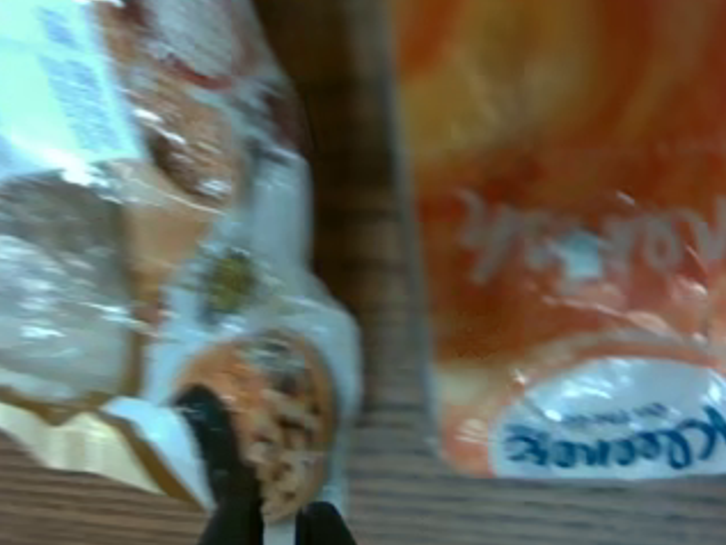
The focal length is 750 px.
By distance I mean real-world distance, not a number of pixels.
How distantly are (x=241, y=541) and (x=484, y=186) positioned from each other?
50 millimetres

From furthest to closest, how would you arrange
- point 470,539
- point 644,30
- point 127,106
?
1. point 470,539
2. point 127,106
3. point 644,30

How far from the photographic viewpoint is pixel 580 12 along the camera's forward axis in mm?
84

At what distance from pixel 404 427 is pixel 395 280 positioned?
3.1 cm

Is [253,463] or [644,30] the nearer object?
[644,30]

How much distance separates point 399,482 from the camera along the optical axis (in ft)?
0.499

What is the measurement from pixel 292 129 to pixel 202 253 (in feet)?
0.078

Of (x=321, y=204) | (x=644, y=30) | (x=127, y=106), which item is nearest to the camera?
(x=644, y=30)

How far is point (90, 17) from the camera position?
0.097 metres

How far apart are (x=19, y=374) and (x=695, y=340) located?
0.110 metres

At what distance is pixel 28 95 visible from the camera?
0.342ft

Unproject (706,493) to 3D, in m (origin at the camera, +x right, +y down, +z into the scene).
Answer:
(0.061, 0.039, 0.138)

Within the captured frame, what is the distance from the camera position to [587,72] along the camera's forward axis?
8.6cm

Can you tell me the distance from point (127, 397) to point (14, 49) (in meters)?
0.063

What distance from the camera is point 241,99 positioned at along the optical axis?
0.104 meters

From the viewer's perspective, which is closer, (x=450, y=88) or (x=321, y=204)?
(x=450, y=88)

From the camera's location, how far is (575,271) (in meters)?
0.094

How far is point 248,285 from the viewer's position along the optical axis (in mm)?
117

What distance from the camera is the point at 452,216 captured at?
0.311 ft

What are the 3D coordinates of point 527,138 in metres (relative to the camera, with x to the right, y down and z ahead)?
(0.019, -0.016, 0.089)

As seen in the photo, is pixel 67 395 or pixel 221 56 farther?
pixel 67 395

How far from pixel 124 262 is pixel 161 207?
1.2 cm

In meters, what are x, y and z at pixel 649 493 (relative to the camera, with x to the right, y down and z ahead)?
(0.052, 0.040, 0.141)
